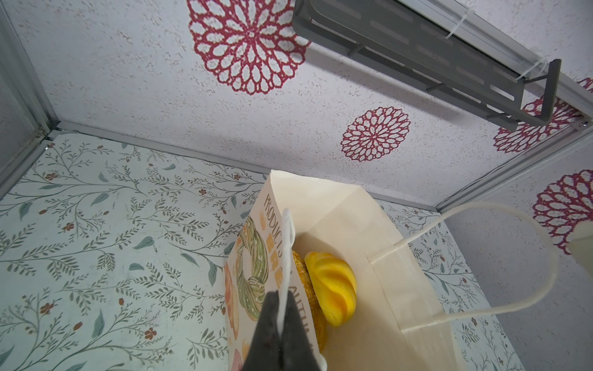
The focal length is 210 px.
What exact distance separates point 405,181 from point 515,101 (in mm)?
327

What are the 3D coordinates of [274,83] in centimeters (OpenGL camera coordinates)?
(-1.1, 19.5, -42.7)

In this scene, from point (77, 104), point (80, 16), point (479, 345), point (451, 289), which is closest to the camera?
point (80, 16)

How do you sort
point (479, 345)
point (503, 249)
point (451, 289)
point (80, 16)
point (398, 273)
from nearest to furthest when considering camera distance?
1. point (398, 273)
2. point (80, 16)
3. point (479, 345)
4. point (451, 289)
5. point (503, 249)

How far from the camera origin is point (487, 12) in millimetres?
344

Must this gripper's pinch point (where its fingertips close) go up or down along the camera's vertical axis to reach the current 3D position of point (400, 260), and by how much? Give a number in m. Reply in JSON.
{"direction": "down", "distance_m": 0.022}

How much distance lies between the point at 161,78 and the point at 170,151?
153 mm

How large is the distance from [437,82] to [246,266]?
1.276ft

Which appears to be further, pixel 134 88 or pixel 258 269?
pixel 134 88

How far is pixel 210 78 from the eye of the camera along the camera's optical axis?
0.413 metres

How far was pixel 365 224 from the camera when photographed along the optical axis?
0.780 ft

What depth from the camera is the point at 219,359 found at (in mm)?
317

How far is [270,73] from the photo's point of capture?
1.353ft

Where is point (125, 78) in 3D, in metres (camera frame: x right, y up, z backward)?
(-0.300, 0.194, -0.405)

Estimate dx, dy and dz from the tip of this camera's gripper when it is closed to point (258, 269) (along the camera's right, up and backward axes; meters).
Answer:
(-0.021, -0.030, -0.117)

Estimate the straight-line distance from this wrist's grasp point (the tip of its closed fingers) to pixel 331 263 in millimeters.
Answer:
170

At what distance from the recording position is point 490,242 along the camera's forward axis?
660 mm

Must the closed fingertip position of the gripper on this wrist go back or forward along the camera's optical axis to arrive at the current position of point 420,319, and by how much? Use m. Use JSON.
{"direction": "forward", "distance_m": 0.093}

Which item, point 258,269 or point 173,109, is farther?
point 173,109

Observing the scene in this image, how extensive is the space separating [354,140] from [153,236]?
19.90 inches

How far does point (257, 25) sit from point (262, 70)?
0.071 m

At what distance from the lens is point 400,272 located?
209mm

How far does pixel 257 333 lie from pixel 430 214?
33.51 inches

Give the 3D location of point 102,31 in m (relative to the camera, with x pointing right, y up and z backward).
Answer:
(-0.295, 0.241, -0.346)

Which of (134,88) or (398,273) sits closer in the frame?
(398,273)

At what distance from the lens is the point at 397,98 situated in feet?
1.523

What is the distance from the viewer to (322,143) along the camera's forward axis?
558 millimetres
